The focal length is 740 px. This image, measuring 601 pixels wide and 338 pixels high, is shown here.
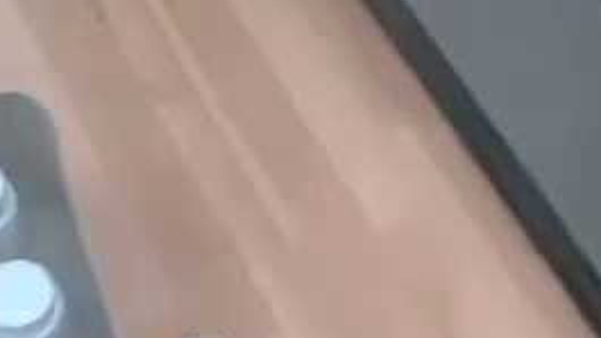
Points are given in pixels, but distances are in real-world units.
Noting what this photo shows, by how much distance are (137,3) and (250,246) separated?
0.679 ft

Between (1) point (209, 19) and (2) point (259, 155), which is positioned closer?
(2) point (259, 155)

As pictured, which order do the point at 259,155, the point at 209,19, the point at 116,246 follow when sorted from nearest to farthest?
the point at 116,246, the point at 259,155, the point at 209,19

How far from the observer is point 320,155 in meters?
0.535

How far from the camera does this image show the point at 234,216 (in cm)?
49.9

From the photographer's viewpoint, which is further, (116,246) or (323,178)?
(323,178)

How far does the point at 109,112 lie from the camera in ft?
1.704

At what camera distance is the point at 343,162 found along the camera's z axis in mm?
536

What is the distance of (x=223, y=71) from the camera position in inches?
21.80

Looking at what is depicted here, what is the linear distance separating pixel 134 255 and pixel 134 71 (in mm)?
140

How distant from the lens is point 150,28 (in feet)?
1.837

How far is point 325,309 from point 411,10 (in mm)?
252

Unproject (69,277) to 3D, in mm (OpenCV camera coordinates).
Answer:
(-143, 68, 458)

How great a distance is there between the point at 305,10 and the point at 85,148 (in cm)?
20.6

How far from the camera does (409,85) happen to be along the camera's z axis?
0.580 metres

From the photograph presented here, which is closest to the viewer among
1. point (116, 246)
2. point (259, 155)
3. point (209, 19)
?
point (116, 246)

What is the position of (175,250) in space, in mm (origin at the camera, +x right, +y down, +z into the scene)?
(-81, 54, 480)

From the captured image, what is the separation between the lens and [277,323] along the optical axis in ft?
1.538

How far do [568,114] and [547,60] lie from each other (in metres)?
0.154

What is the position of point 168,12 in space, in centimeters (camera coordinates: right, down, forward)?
(-9.7, -11.4, 57.0)

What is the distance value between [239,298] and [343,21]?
9.69 inches

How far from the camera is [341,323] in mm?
477
